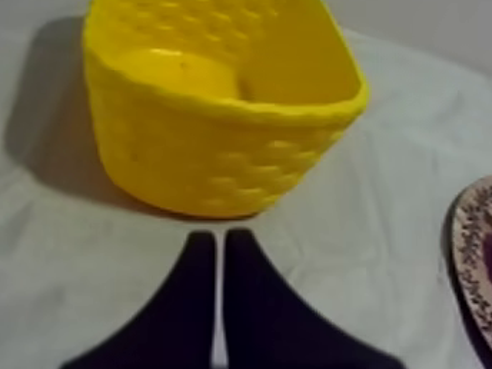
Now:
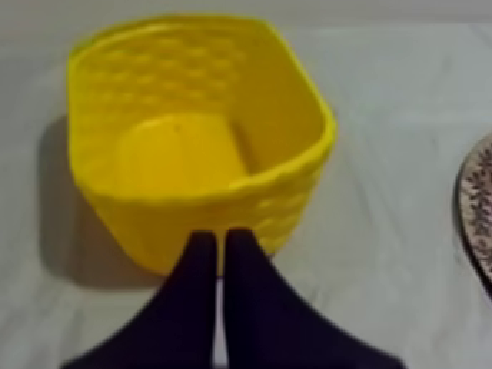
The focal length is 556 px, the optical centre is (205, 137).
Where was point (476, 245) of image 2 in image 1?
[463, 272]
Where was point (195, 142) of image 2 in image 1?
[198, 84]
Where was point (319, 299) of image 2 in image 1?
[296, 276]
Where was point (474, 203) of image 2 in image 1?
[465, 233]
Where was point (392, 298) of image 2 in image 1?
[369, 297]
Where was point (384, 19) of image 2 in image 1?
[407, 43]
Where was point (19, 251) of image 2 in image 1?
out of view
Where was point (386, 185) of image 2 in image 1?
[382, 188]
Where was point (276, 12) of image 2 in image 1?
out of view
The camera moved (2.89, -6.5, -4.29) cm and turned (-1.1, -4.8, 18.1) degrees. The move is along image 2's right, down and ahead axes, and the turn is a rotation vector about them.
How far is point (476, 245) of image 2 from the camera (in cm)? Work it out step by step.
Match in image 1: (463, 272)
Lens distortion: too large to triangulate
Estimated depth ≈ 42.6 cm
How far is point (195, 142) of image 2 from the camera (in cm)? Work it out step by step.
Match in image 1: (198, 84)
Lens distortion: small
Corrected for the turn = (198, 84) rotated by (1.1, 4.8, -18.1) degrees = (226, 71)
Parallax in y = 71 - 142 = -71 px
Pixels from centre = 71 - 137 = -66 px
Depth = (focal length * move down - pixels from centre * move ahead) / parallax = (556 * (-6.5) - (-66) * (-4.29)) / (-71) = (-3614 - 283.14) / (-71) = -3897.14 / (-71) = 54.9 cm
